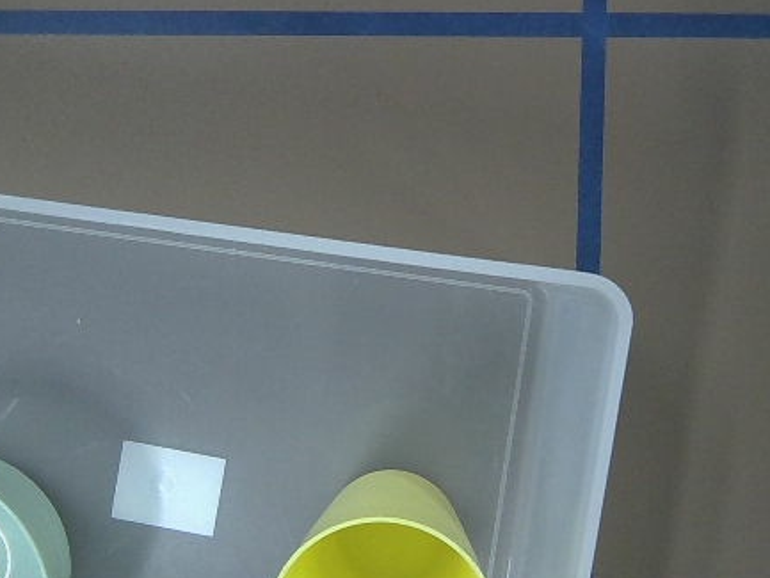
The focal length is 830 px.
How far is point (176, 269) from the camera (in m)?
0.349
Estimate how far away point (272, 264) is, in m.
0.348
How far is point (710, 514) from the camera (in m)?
0.351
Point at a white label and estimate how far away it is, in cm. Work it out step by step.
Location: (168, 488)
Edge pixels: (118, 479), (219, 498)
Size in pixels = √((219 - 118)² + (498 - 479)²) = 103 px
Physical size ≈ 4.4 cm
Distance = focal length · physical size / size in pixels = 830 · 4.4 / 103 = 35.5 cm
